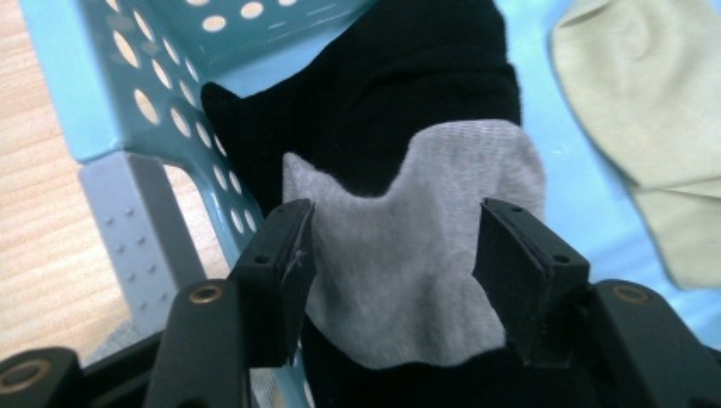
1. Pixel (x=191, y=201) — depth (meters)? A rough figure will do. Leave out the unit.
0.15
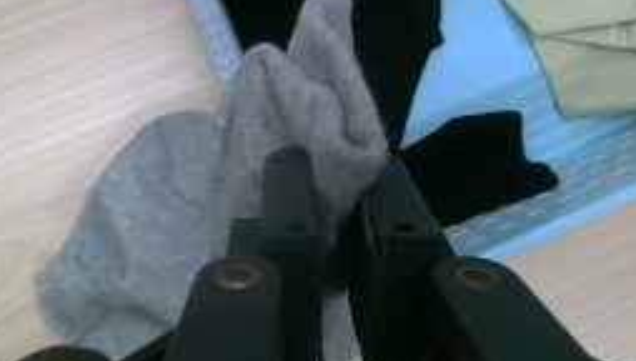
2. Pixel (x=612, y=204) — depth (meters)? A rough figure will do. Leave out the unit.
0.24
